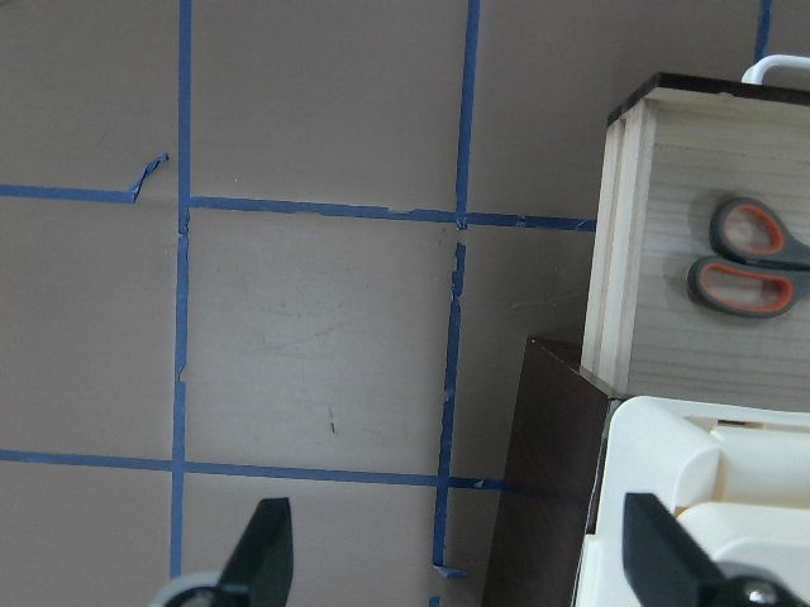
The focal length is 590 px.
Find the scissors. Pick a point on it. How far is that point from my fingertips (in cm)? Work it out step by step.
Where the fingertips would meet: at (453, 515), depth ≈ 16.0 cm
Scissors: at (757, 277), depth ≈ 39.6 cm
Ahead = object depth - fingertip depth = 39.6 - 16.0 = 23.6 cm
Right of the fingertips ≈ 22.3 cm
Down from the fingertips ≈ -7.5 cm
Distance = √(ahead² + right² + down²) = √(23.6² + 22.3² + (-7.5)²) = 33.3 cm
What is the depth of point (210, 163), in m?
0.502
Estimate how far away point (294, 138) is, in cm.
49.9
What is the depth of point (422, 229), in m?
0.508
